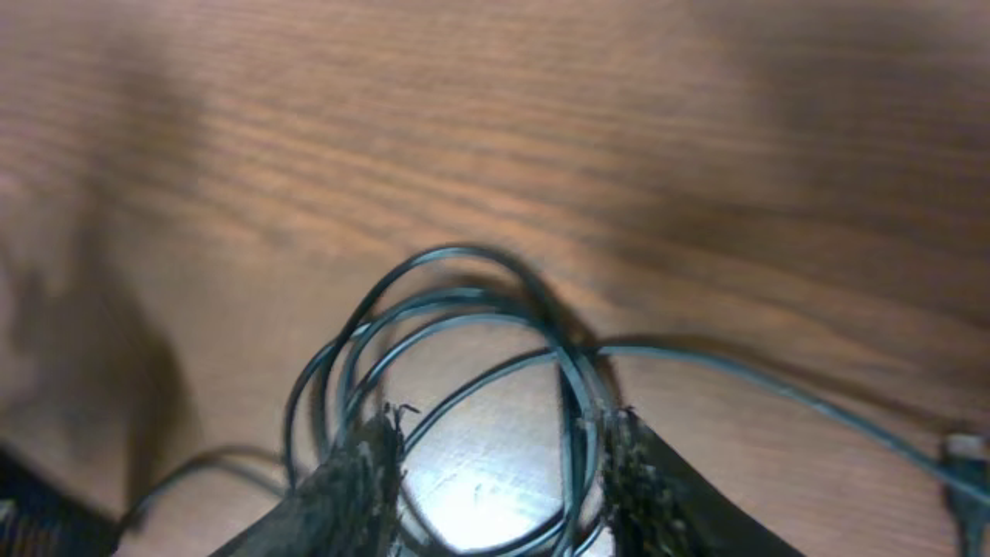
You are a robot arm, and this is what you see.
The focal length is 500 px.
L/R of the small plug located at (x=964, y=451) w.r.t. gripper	Right
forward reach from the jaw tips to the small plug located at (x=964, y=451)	6.4 centimetres
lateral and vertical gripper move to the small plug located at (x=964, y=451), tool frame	Right: 16.7 centimetres, then down: 5.8 centimetres
